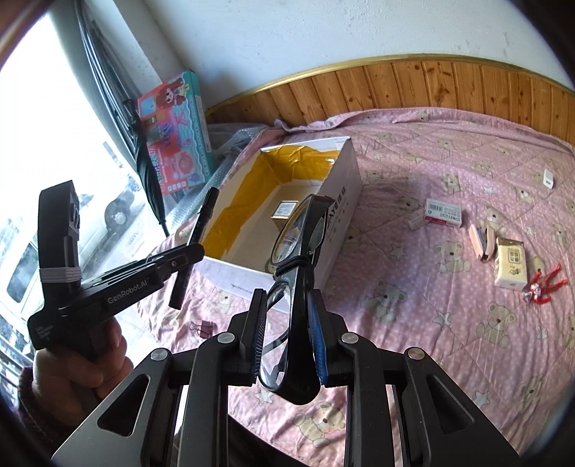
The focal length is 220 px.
I'd like the distance from the camera to the point at x=216, y=139.
Answer:
80.0 cm.
Judge whether the point at x=188, y=82 lies more than 100 cm away from the camera.
Answer:
No.
Taking 60 cm as the threshold, is the point at x=398, y=190 beyond it from the camera?
Answer:
No.
